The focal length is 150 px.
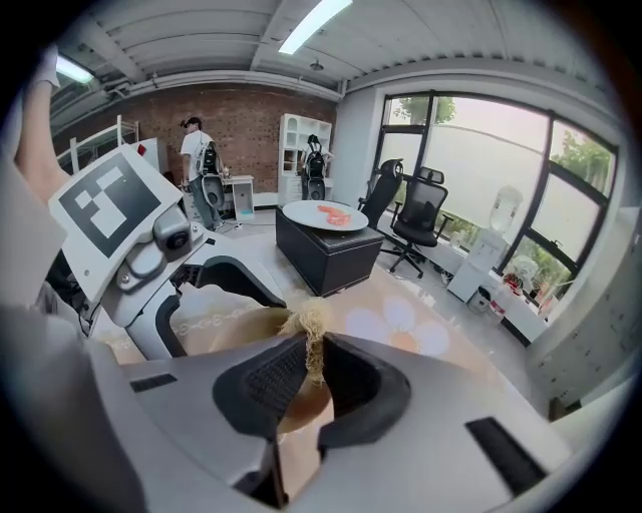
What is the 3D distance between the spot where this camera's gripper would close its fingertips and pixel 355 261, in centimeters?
14.3

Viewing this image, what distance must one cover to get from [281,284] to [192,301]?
15.2 cm

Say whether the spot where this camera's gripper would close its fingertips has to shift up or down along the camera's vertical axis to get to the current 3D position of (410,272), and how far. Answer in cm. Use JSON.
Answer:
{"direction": "down", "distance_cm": 11.3}

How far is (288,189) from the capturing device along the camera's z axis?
2627 mm

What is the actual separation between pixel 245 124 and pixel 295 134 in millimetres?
952

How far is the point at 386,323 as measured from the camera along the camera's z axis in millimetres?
207

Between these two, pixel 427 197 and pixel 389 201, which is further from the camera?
pixel 427 197

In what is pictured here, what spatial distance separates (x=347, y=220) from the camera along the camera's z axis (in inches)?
9.55

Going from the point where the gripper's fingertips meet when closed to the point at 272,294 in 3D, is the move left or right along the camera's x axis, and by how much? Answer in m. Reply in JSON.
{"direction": "left", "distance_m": 0.039}

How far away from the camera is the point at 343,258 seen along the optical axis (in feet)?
0.666

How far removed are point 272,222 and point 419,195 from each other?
229.9 centimetres

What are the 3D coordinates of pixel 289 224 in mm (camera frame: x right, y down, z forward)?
(-49, -61, 264)

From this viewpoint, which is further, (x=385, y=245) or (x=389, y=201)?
(x=385, y=245)

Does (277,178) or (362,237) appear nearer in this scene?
(362,237)

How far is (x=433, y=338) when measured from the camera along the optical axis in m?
0.184

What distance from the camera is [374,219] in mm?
1146

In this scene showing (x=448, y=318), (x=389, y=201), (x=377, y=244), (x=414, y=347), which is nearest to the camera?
(x=414, y=347)

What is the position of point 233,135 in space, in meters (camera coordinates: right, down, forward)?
(-1.502, -2.232, 2.077)

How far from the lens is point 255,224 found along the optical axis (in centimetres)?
245.5

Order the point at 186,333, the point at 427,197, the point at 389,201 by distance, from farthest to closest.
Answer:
the point at 427,197
the point at 389,201
the point at 186,333

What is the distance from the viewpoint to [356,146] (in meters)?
2.497

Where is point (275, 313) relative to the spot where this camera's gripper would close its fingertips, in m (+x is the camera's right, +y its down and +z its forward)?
(-0.036, 0.004, 0.044)

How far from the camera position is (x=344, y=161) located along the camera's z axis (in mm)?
2859

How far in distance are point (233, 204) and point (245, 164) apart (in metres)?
0.840

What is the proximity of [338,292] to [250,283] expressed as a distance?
14.7 centimetres

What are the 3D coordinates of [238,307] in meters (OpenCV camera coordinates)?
(-0.115, 0.071, 0.203)

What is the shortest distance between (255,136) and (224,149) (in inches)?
24.61
